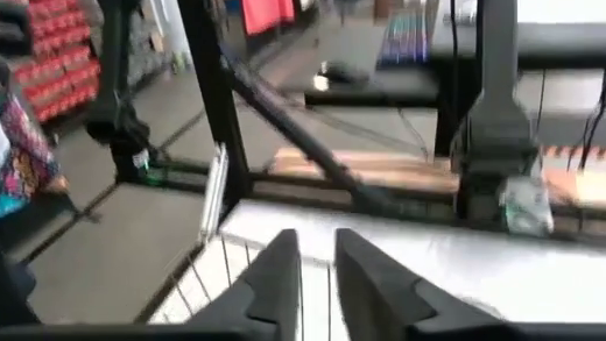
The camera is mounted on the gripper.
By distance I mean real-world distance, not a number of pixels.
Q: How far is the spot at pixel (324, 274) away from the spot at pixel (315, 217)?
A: 11.5 centimeters
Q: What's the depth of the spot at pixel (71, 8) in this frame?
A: Somewhere near 293.7 centimeters.
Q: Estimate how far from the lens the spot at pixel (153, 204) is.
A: 224.2 centimeters or so.
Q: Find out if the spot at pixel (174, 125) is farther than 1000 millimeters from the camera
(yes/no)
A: Yes
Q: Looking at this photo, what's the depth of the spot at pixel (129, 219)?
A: Roughly 213.9 centimeters from the viewpoint.
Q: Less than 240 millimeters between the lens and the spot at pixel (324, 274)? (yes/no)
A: No
